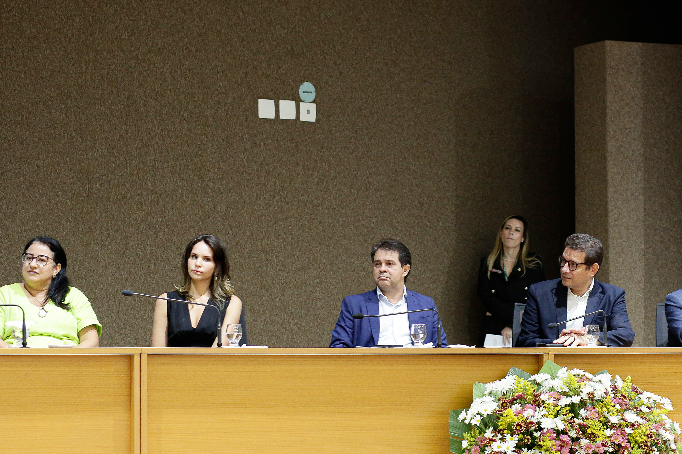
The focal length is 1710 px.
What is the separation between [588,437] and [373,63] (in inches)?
238

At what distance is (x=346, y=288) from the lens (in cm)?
1037

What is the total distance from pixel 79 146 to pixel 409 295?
2.64 meters

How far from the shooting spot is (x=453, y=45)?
435 inches

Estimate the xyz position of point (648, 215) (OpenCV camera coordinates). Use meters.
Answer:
(1.89, -0.07, 10.49)

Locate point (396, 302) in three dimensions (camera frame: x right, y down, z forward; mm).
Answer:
(241, 328, 7382)

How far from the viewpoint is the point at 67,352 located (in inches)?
192

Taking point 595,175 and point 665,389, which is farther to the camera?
point 595,175

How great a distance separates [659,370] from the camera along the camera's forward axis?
5456 mm

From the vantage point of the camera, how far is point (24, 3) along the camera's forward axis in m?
9.15

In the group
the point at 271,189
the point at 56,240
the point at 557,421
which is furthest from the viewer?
the point at 271,189

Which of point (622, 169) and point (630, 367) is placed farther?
point (622, 169)

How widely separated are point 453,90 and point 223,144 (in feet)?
6.08

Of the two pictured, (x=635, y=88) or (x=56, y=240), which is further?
(x=635, y=88)

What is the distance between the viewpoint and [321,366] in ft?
16.9

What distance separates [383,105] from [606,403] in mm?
5912

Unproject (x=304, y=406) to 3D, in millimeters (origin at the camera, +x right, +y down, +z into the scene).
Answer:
(-108, 537, 5114)

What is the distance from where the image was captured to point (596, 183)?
10523mm

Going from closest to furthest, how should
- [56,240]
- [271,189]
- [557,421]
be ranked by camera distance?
[557,421] < [56,240] < [271,189]

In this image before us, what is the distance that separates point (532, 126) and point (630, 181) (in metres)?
1.21

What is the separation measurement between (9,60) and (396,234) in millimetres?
2792

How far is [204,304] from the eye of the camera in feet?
18.2

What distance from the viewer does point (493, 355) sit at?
17.6 feet
